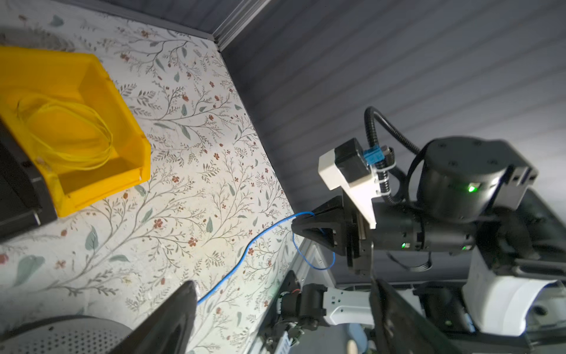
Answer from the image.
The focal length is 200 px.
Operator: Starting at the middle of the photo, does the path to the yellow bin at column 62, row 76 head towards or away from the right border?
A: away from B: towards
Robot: A
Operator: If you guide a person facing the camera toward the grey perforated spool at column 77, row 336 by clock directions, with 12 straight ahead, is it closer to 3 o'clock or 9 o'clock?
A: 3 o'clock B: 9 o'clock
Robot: A
